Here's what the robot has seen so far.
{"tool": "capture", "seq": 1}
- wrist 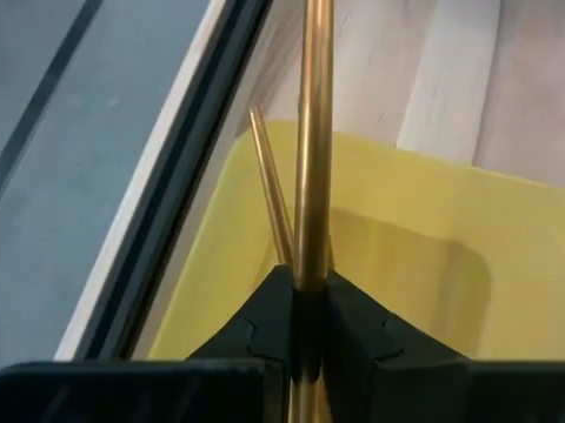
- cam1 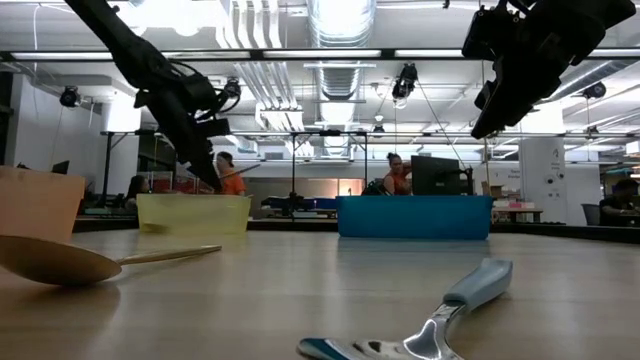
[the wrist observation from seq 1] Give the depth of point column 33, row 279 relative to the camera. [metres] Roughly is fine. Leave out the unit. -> 1.13
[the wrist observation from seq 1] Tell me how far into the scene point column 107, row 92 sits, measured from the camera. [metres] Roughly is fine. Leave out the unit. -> 1.28
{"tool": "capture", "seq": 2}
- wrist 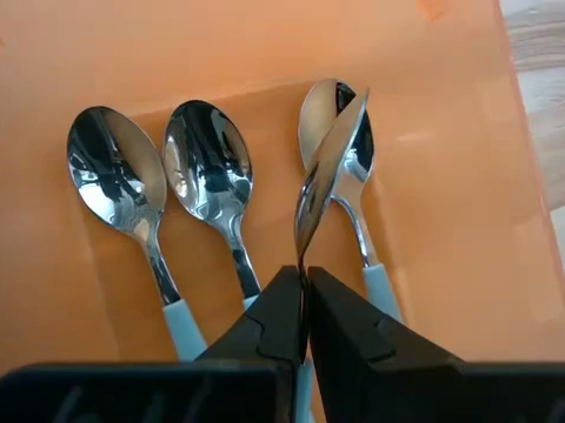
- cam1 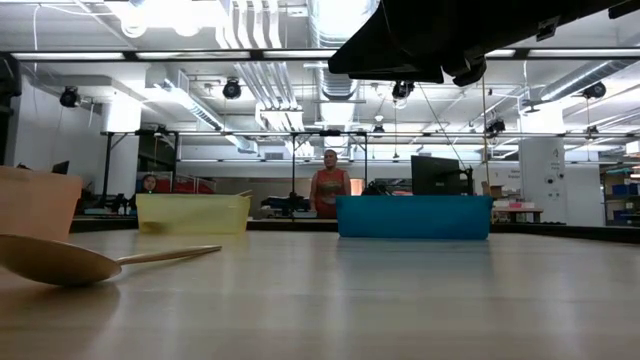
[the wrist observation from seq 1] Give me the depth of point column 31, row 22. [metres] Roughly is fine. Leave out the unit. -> 1.43
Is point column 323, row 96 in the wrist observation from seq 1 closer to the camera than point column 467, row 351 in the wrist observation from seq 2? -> yes
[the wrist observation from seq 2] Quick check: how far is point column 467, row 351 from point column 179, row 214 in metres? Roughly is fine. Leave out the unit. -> 0.13
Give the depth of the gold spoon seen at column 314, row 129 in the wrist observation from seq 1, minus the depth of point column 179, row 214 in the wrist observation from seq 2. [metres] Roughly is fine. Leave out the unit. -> -0.05
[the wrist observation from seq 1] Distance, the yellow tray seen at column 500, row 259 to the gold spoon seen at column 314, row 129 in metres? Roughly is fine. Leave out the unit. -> 0.14
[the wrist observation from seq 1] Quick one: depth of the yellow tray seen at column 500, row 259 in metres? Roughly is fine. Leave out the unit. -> 0.18
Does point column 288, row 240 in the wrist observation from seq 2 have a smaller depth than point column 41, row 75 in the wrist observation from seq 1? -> yes
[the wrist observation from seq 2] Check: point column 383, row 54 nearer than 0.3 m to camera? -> yes
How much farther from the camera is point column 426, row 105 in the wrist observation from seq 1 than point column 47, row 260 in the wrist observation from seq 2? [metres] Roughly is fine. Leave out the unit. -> 0.08
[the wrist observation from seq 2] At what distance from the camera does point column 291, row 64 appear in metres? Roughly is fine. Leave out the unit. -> 0.15
